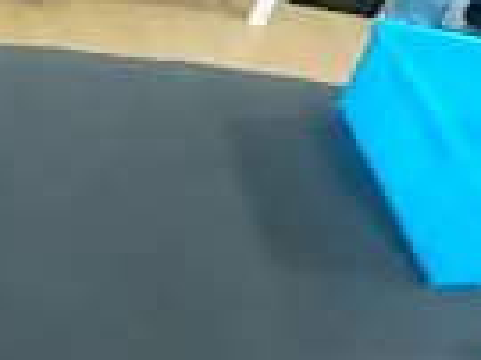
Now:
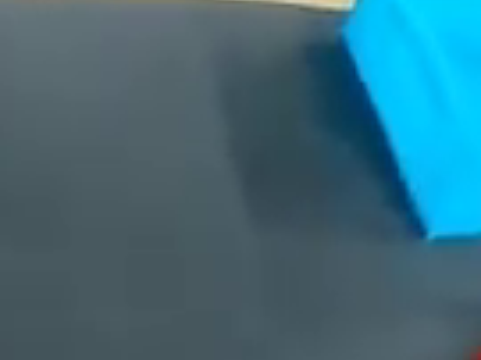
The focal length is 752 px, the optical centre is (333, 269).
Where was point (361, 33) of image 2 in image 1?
[359, 103]
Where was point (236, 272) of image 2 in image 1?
[259, 308]
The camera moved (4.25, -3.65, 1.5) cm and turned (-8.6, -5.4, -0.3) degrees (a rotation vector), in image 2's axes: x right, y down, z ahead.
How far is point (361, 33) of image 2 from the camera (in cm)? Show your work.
In image 1: (359, 103)
Lens distortion: too large to triangulate
Estimated depth ~ 42.9 cm
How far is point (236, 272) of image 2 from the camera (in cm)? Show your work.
In image 1: (259, 308)
Lens distortion: small
Corrected for the turn = (259, 308) rotated by (8.6, 5.4, 0.3) degrees = (330, 195)
Parallax in x = 330 - 236 = 94 px
Pixels from centre = 330 - 333 = -3 px
Depth = (focal length * move right - pixels from centre * move ahead) / parallax = (752 * 4.25 - (-3) * 1.5) / 94 = (3196 - (-4.5)) / 94 = 3200.5 / 94 = 34.0 cm
